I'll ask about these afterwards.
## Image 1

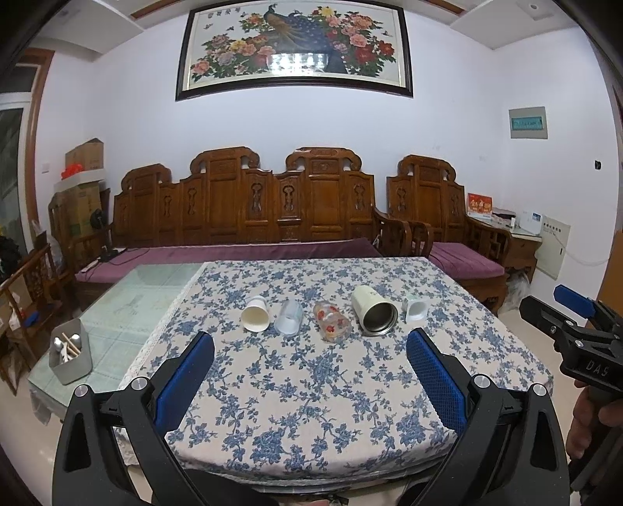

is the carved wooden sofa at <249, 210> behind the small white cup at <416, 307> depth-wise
Yes.
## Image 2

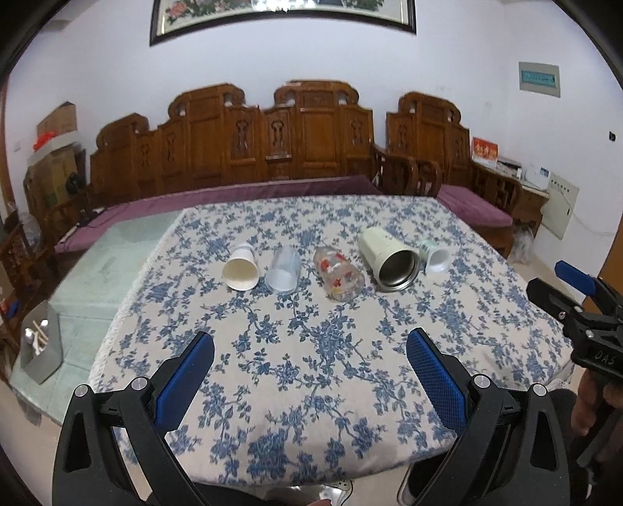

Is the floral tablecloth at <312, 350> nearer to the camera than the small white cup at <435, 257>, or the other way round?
The floral tablecloth.
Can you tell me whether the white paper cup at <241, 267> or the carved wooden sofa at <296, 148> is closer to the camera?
The white paper cup.
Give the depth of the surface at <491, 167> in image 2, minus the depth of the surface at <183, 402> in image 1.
1.229 m.
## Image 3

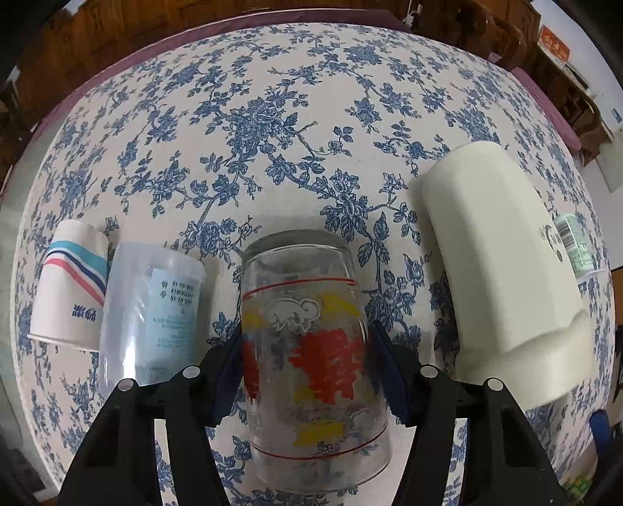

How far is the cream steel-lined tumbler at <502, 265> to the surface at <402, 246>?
Roughly 0.074 m.
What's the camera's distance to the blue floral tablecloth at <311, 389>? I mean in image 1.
Roughly 0.399 m.
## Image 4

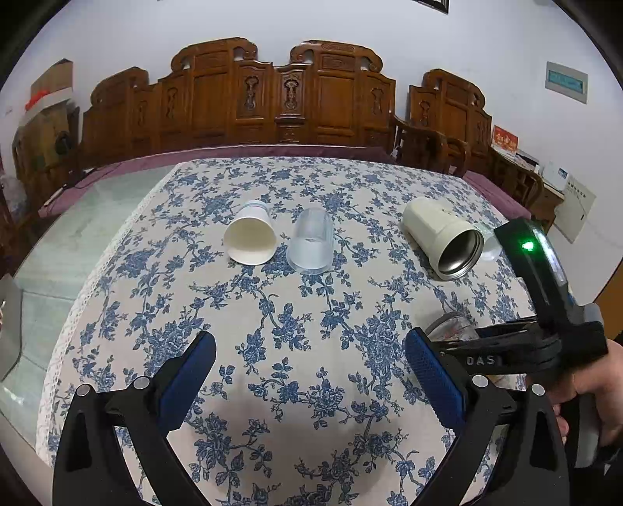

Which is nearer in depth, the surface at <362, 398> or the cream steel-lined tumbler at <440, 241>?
The surface at <362, 398>.
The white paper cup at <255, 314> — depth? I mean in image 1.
Roughly 0.549 m.
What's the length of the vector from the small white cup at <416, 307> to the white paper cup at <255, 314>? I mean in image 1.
Roughly 0.409 m.
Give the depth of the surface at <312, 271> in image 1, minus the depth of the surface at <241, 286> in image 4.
0.602 m.
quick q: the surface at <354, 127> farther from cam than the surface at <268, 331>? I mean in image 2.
Yes.
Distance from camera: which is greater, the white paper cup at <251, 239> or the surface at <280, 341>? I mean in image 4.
The white paper cup at <251, 239>.
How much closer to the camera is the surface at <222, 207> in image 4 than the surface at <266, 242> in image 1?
1.189 m.
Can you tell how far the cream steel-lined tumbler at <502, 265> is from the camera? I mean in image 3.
Roughly 0.080 m.
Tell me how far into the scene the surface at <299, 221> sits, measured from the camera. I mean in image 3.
Roughly 0.152 m.
